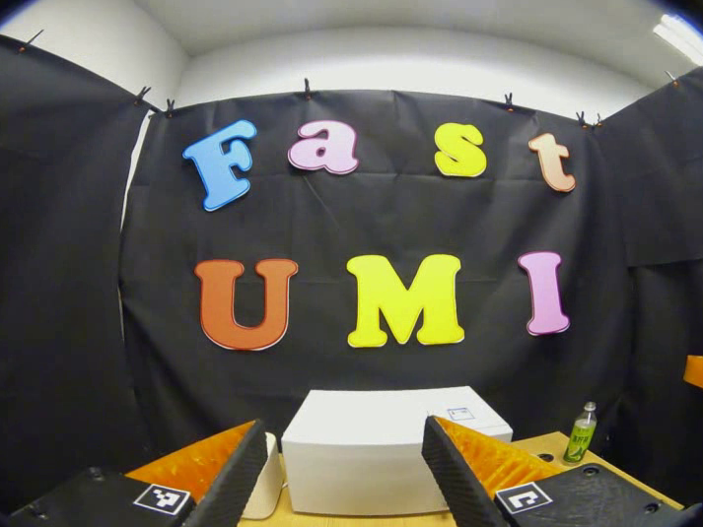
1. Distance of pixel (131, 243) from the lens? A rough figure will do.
I'd say 32 inches.
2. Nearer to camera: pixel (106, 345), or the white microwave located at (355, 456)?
Pretty sure it's the white microwave located at (355, 456).
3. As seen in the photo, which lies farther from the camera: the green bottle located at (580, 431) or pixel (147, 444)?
Pixel (147, 444), by depth.
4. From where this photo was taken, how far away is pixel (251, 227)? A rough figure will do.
The depth is 35 inches.
